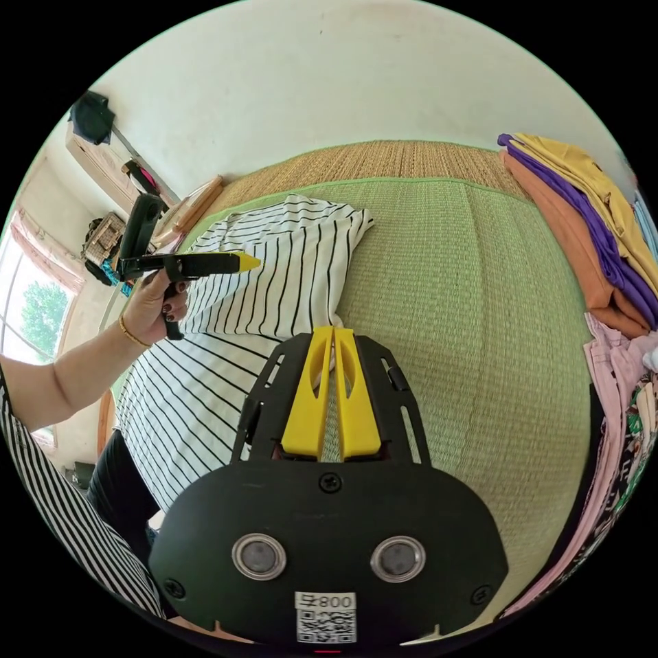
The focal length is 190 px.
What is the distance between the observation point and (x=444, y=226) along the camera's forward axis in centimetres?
20.8

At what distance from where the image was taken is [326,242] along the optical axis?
25.3 centimetres

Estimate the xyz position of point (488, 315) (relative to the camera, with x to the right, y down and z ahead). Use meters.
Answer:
(0.158, -0.014, 0.151)

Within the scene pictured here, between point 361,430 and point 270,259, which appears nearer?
point 361,430

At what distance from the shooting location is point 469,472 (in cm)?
10.7

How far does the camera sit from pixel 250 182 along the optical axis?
529 mm

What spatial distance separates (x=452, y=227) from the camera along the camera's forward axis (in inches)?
7.95

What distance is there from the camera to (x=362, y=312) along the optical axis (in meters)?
0.20

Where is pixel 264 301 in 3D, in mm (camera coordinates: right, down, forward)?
(-88, -38, 250)

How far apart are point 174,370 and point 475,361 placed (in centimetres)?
43.4

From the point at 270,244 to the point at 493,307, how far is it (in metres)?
0.33

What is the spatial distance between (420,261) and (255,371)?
0.23 metres

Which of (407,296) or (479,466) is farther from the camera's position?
(407,296)

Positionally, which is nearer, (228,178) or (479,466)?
(479,466)

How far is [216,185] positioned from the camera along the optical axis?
579 millimetres

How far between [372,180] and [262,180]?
404mm

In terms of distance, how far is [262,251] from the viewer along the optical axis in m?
0.30

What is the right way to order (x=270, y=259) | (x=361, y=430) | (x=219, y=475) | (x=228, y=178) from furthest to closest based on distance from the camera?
(x=228, y=178), (x=270, y=259), (x=361, y=430), (x=219, y=475)

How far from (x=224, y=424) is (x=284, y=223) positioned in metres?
0.33

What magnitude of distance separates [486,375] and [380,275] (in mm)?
154

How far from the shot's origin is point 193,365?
0.26m

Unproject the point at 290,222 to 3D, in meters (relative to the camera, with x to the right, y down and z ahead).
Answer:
(-0.068, -0.188, 0.308)

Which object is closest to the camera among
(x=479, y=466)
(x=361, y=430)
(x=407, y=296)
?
(x=361, y=430)
